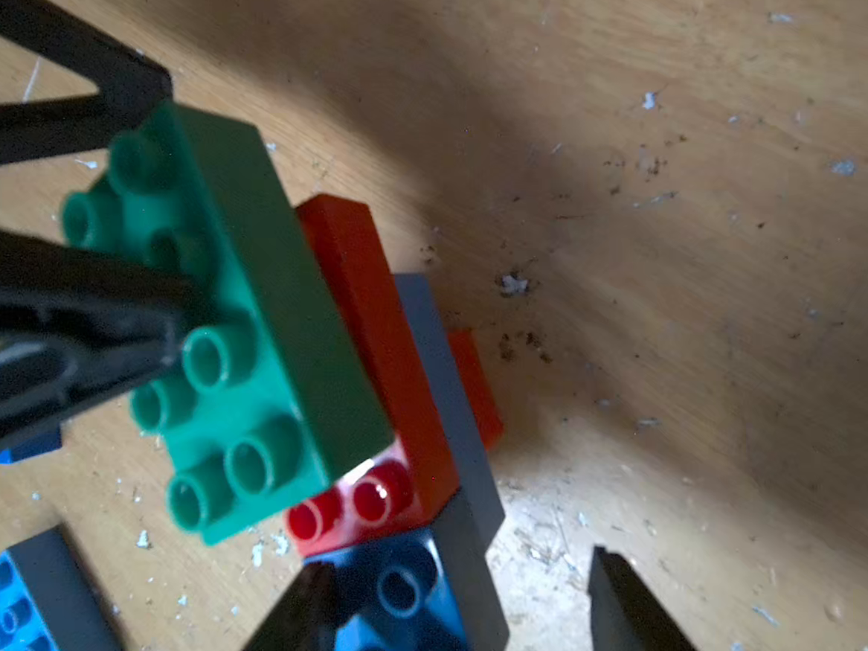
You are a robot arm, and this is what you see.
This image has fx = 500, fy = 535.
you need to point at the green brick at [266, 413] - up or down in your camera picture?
up
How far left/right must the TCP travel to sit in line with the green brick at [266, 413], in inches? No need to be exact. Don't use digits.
one inch to the left
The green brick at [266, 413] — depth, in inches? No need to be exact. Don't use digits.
three inches
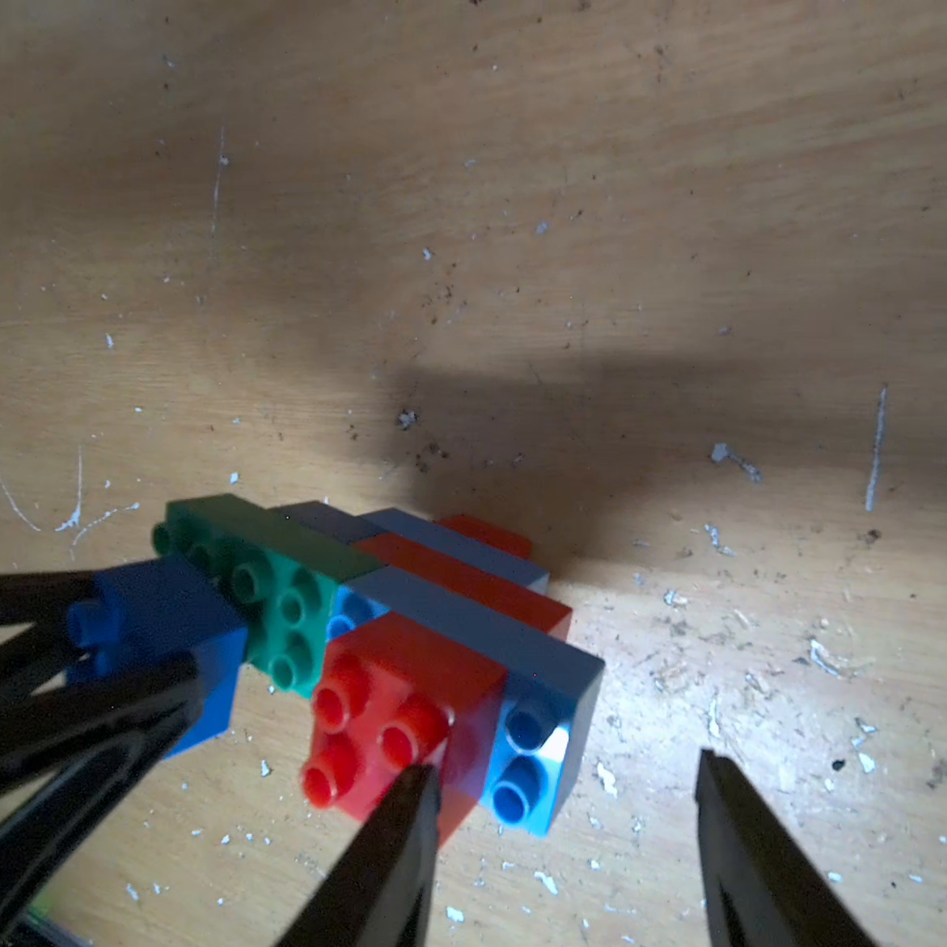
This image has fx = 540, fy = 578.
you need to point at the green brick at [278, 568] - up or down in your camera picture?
up
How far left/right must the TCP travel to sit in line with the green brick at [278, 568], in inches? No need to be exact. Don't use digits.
three inches to the left
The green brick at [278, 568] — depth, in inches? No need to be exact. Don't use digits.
five inches
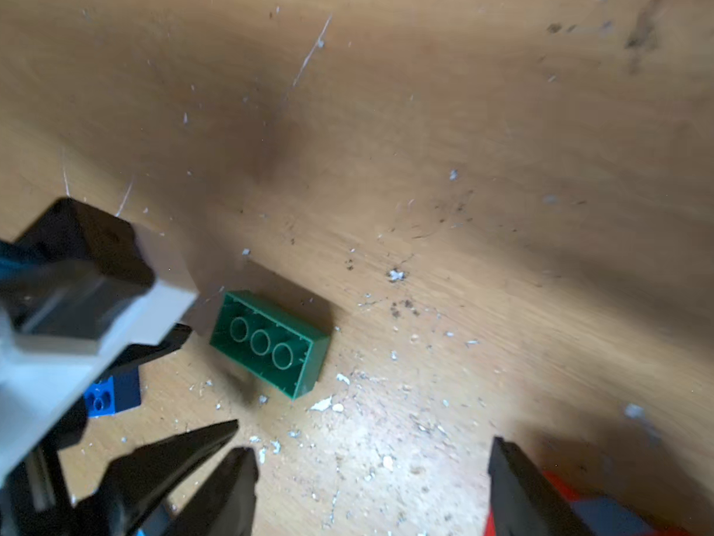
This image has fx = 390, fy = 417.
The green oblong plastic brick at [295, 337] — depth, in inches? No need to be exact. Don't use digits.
nine inches
